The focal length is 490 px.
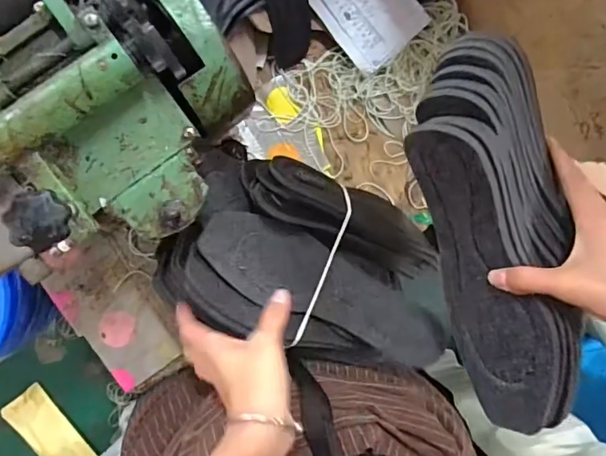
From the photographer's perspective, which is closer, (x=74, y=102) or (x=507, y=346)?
(x=74, y=102)

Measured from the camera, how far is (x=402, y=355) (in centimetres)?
47.1

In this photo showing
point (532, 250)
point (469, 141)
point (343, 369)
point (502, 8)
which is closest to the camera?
point (469, 141)

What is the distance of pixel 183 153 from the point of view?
393mm

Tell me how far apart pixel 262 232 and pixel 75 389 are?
105.1cm

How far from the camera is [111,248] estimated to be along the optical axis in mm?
599

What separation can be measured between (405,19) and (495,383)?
0.437 meters

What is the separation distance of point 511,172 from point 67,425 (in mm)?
1301

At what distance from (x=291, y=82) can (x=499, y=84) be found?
1.037 ft

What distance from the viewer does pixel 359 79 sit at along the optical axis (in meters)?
0.622

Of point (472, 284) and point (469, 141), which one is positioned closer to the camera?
point (469, 141)

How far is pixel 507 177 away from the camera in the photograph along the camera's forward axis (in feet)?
1.137

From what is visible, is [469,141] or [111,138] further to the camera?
[111,138]

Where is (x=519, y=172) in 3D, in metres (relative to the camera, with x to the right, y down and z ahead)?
(0.160, -0.041, 0.365)

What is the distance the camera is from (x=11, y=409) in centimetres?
122.9

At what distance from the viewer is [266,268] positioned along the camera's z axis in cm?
47.4

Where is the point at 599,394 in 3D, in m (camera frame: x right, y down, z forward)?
(0.626, 0.351, 1.077)

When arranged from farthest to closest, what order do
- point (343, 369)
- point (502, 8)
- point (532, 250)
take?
point (502, 8) → point (343, 369) → point (532, 250)

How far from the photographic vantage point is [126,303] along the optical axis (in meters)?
0.597

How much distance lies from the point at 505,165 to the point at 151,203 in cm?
26.9

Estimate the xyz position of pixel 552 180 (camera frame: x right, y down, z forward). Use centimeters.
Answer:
(19.8, -3.8, 39.5)

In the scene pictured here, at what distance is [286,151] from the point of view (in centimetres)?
63.0

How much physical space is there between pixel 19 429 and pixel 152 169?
1175 millimetres
